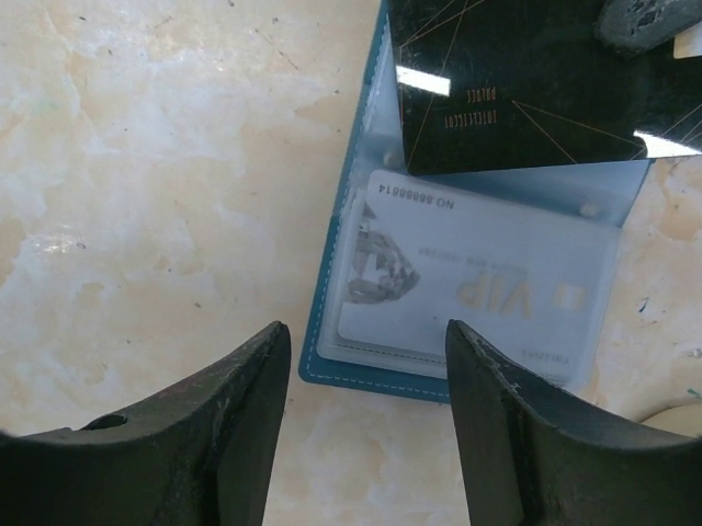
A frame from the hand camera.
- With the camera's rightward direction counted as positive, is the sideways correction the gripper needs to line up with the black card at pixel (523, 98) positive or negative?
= positive
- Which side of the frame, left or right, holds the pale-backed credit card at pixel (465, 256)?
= right
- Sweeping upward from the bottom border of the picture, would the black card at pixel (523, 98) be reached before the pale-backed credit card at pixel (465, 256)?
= no
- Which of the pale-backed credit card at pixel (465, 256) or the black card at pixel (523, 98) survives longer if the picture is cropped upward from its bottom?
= the black card
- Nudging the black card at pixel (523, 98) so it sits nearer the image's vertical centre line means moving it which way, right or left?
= left
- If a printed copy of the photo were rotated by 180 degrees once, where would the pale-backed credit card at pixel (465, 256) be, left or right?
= left
